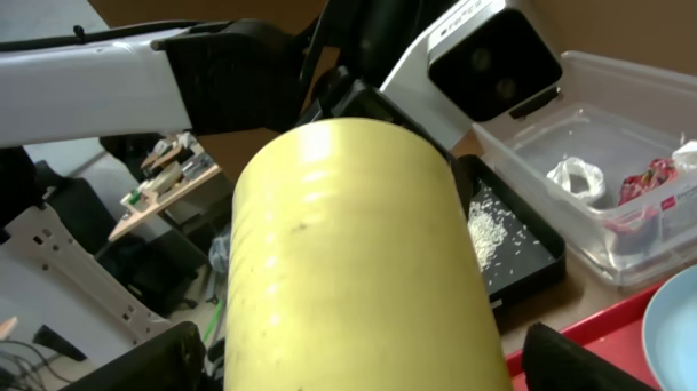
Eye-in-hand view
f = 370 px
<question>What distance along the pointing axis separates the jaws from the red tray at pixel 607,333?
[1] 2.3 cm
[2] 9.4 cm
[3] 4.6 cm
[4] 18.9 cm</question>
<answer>4</answer>
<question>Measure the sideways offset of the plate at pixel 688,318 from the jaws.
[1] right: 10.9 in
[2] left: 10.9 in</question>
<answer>1</answer>
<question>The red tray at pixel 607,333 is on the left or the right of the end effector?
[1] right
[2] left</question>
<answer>1</answer>
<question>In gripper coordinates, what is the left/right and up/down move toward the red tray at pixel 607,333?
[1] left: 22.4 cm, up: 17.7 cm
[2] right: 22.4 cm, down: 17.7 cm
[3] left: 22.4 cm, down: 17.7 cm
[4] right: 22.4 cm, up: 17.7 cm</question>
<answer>2</answer>
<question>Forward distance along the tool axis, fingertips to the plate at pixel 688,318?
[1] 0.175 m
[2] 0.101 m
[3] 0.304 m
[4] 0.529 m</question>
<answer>1</answer>
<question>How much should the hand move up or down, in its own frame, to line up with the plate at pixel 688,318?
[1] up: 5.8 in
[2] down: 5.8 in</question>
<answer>2</answer>
